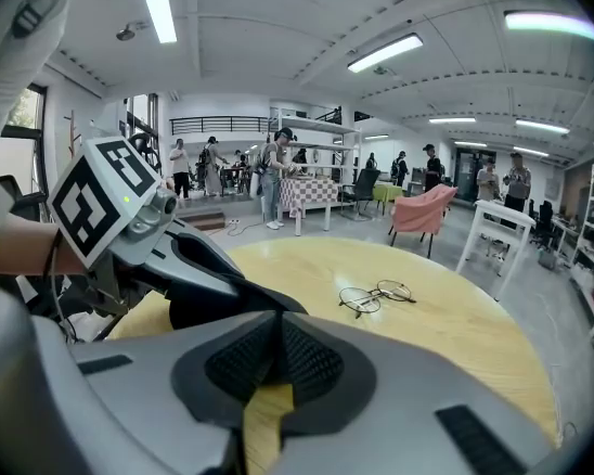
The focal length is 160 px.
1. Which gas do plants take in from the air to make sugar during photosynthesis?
Plants take in carbon dioxide during photosynthesis.
2. Could you estimate how far point 402,278 is from the camera? Answer in a sentence.
Measured from the camera, point 402,278 is 0.27 m away.
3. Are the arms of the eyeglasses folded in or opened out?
I can't tell for certain from this view whether the arms are folded in or opened out.
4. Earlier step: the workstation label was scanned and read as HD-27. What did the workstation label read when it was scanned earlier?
The workstation label read HD-27.
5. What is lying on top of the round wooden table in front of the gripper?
A pair of thin-framed glasses is lying on the round table.
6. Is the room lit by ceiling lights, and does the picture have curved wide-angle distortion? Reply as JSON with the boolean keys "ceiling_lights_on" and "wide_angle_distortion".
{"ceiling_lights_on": true, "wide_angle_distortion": true}
7. Is distance camera to point 415,267 smaller than 0.1 m?
nope
8. How far off is the spot at 203,306 from whoever took this picture? Answer in a sentence.
The camera is separated from the spot at 203,306 by 0.13 m.
9. Let me know the depth of point 353,95. Answer in a sentence.
The distance from the camera to point 353,95 is 3.26 m.
